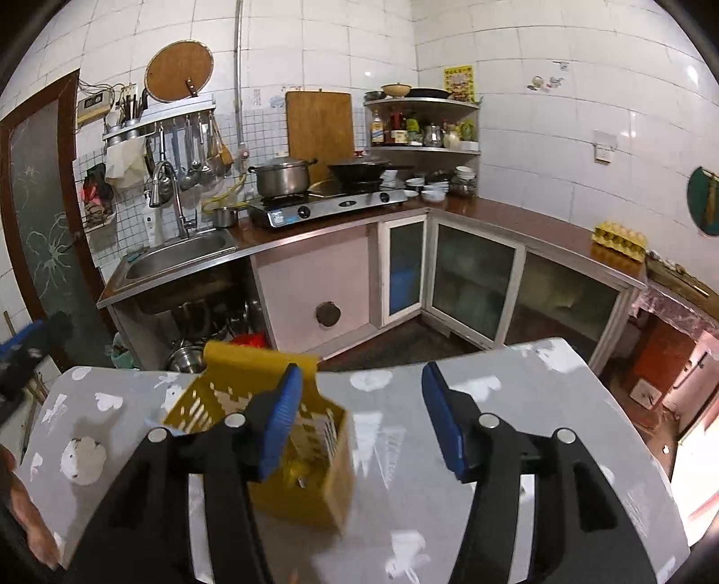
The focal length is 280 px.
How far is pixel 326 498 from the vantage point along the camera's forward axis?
14.3 centimetres

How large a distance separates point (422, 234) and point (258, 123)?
3.535ft

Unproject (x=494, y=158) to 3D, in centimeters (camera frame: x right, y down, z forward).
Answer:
(85.0, -86.7, 145.5)

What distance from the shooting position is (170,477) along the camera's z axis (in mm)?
49

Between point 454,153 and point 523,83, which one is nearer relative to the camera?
point 523,83

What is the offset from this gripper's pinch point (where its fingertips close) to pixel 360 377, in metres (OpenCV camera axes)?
(-0.001, 0.081, 0.254)

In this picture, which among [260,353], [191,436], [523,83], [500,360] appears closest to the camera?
[191,436]

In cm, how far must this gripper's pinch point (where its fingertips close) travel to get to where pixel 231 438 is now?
7.4

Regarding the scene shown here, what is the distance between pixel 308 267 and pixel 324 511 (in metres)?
1.049

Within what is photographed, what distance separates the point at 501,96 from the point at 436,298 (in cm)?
135.9

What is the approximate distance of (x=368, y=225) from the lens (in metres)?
1.250

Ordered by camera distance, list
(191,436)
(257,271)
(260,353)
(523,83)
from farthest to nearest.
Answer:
(523,83), (257,271), (260,353), (191,436)

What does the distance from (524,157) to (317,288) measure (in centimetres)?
140.9

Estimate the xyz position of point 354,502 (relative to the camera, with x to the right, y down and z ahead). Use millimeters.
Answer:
(-6, 215, 227)

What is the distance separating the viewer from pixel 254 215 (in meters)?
1.170

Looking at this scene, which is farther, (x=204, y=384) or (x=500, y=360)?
(x=500, y=360)

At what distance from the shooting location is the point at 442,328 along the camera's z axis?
63.08 inches

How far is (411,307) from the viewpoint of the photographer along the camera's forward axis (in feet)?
5.282

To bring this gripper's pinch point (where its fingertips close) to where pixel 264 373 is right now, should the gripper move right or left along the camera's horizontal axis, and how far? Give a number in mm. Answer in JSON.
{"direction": "left", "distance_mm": 75}

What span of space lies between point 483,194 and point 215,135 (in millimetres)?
1643

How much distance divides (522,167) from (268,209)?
1.436m

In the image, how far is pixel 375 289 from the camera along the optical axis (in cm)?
141.2

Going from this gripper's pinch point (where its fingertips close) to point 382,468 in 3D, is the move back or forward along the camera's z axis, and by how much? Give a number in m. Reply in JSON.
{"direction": "forward", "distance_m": 0.132}

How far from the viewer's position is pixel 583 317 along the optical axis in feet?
2.847

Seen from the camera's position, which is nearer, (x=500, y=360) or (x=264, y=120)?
(x=500, y=360)

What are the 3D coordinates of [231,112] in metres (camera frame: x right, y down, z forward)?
(-0.666, -0.938, 1.086)

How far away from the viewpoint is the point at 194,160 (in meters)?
1.054
